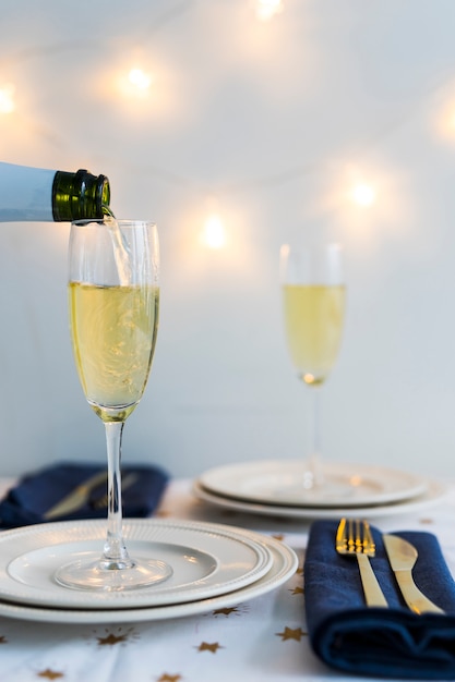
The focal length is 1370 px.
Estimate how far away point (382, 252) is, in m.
1.314
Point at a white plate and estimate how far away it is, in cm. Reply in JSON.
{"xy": [326, 513], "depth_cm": 106.0}
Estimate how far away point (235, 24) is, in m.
1.289
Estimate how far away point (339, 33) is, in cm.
128.7
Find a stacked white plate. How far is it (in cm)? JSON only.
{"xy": [318, 501], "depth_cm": 107.5}
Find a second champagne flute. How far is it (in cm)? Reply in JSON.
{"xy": [313, 333], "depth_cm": 120.3}
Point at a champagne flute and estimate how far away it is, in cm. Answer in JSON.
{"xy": [114, 370], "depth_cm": 88.6}
